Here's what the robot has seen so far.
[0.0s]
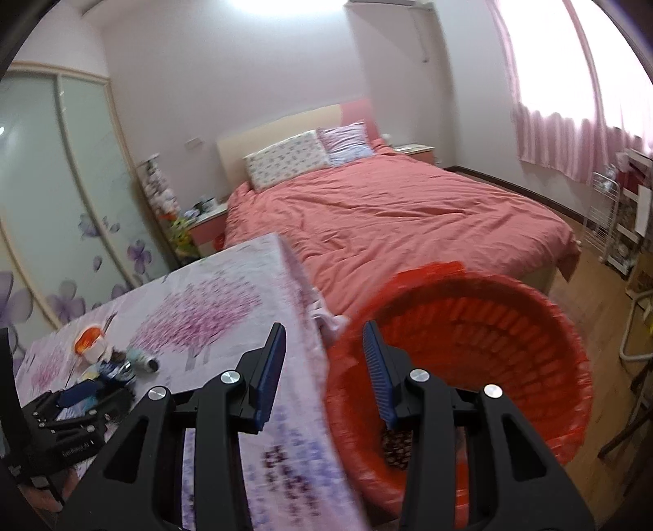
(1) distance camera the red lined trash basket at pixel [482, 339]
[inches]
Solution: That's 12.0 inches.
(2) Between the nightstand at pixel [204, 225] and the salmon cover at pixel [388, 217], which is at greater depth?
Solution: The nightstand is the farther one.
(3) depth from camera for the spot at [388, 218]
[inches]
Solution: Somewhere near 41.0 inches.
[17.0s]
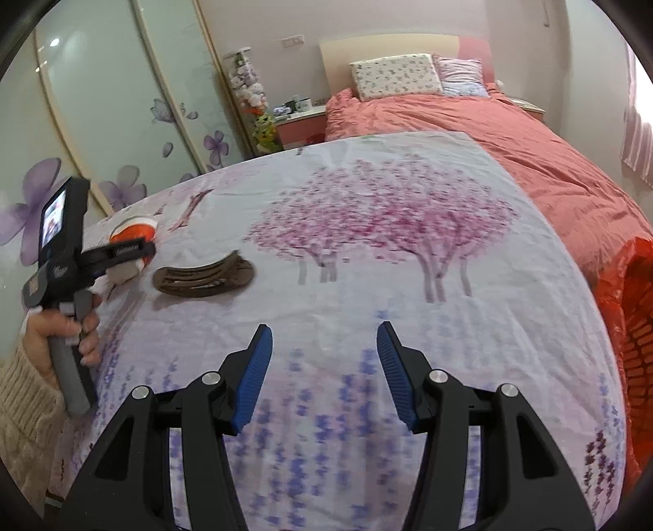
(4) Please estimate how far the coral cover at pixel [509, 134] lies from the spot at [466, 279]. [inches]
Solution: I get 50.4 inches.
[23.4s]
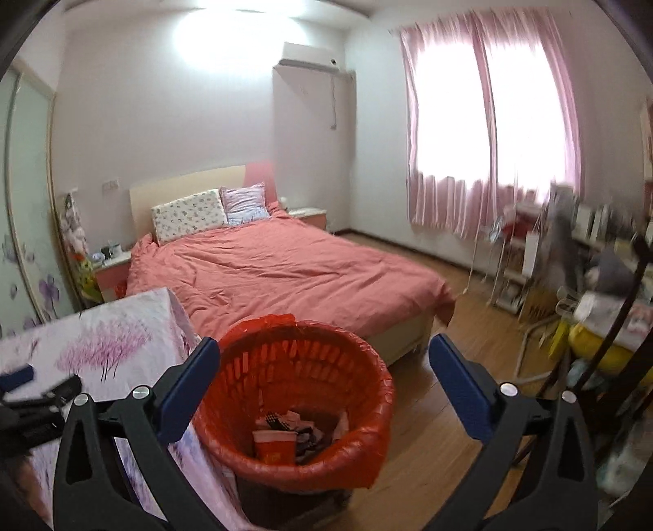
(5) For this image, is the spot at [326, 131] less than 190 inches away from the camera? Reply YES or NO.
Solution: YES.
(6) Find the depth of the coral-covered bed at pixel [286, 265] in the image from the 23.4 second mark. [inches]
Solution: It's roughly 51.9 inches from the lens.
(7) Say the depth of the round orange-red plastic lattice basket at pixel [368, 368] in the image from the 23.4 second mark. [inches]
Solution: 13.9 inches from the camera.
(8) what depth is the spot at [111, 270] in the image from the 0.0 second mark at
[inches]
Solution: Estimated at 50.3 inches.
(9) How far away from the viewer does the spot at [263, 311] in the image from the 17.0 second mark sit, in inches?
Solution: Looks like 7.1 inches.
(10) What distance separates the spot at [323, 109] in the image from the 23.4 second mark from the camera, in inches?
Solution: 104.9 inches.
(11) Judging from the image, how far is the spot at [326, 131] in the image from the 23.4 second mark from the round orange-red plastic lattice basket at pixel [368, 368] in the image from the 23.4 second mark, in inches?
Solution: Straight line: 119.8 inches.
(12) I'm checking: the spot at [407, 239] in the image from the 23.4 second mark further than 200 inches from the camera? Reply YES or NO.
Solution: NO.
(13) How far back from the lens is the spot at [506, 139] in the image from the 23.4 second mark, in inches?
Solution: It's 57.5 inches away.
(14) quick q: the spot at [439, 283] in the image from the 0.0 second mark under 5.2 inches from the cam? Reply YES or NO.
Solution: NO.
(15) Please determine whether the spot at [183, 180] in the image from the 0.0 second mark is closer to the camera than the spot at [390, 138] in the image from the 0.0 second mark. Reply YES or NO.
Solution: YES.
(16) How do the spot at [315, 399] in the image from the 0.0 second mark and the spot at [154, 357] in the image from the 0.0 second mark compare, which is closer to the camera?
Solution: It's the spot at [315, 399] in the image from the 0.0 second mark.
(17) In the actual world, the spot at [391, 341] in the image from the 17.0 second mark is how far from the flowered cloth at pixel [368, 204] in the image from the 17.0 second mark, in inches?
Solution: I'd say 6.8 inches.
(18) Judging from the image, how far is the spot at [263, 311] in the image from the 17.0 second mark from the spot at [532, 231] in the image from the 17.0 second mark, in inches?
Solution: roughly 9.4 inches
